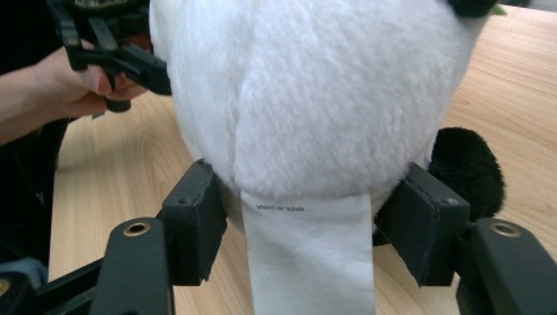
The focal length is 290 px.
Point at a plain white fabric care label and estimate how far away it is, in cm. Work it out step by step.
Position in the image: (308, 234)
Endpoints: (248, 253), (371, 253)
Apparent size = 371 - 248 = 123 px
Actual size ~ 3.4 cm
Distance from the camera = focal length * actual size / apparent size = 290 * 3.4 / 123 = 8.0 cm
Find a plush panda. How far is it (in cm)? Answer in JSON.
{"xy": [315, 82], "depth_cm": 6.5}
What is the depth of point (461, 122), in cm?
25.4
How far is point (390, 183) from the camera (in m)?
0.078
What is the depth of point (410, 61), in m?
0.063
